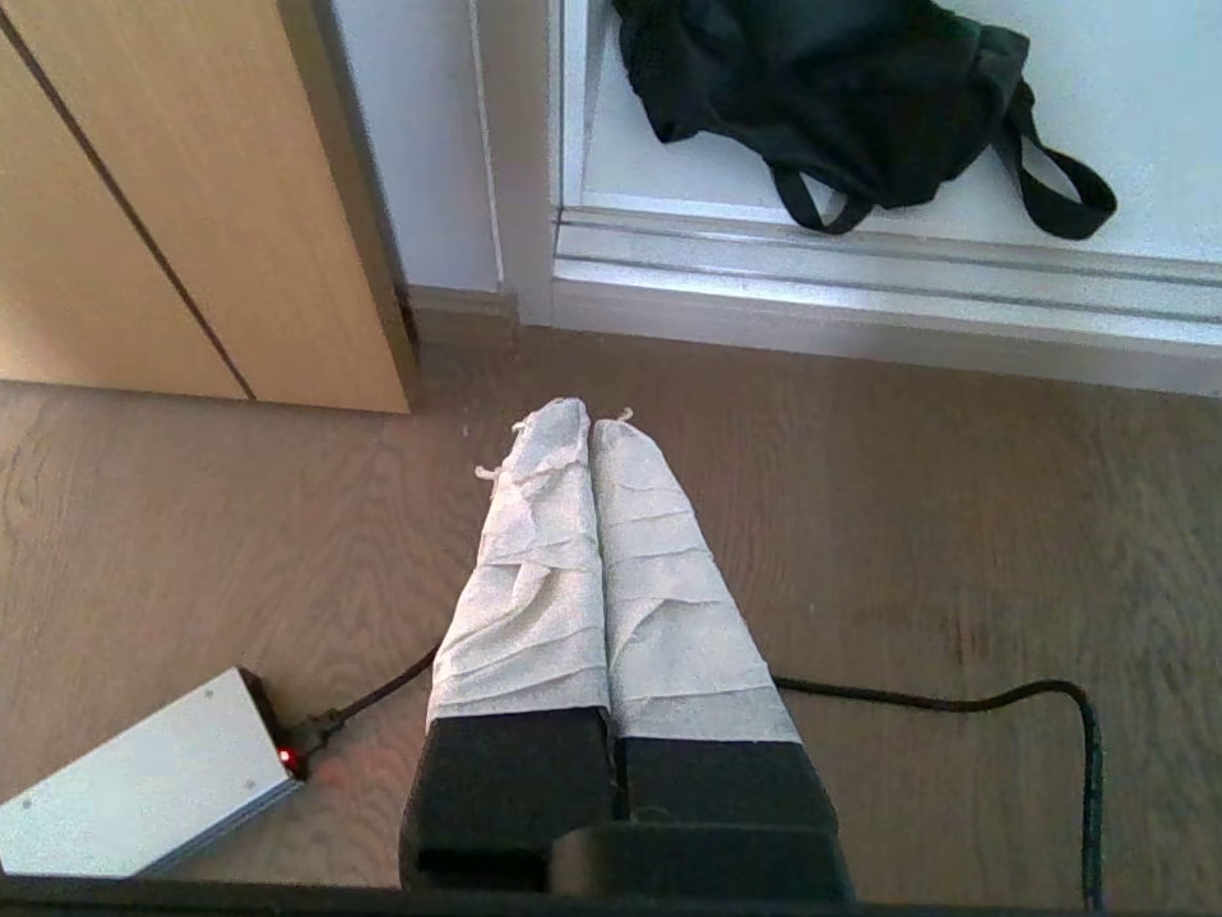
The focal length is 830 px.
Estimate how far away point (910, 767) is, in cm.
66.2
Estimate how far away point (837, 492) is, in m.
0.763
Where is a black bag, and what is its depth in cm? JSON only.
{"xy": [866, 91], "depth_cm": 76.7}
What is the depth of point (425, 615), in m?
0.733
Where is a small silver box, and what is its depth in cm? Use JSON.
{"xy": [186, 776], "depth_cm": 63.5}
